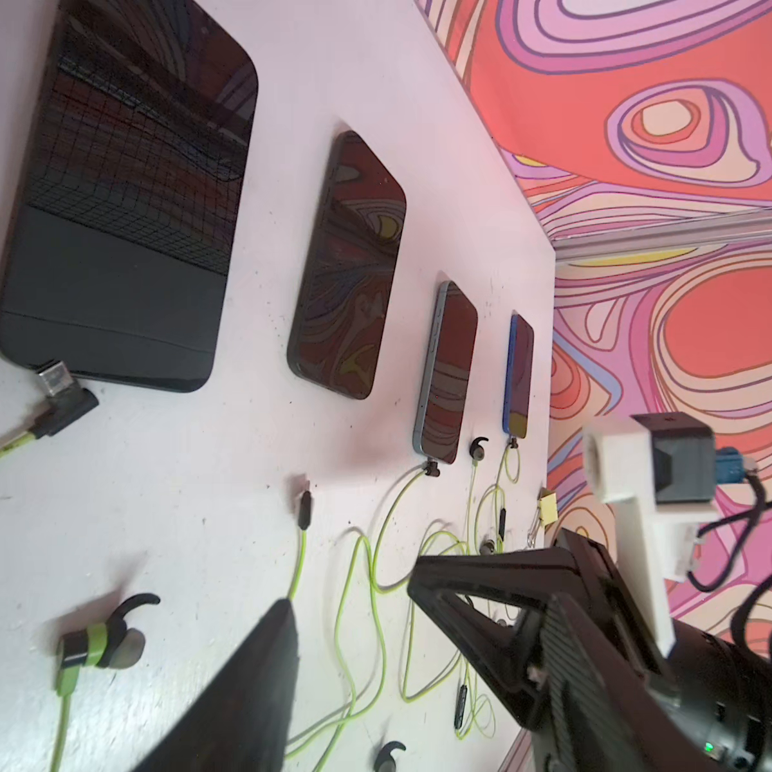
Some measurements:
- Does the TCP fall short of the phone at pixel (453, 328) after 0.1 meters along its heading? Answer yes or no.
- yes
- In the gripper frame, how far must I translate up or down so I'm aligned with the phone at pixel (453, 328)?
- 0.051 meters down
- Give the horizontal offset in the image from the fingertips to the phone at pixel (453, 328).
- 0.032 meters to the right
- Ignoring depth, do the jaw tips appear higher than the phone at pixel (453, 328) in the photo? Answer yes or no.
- no
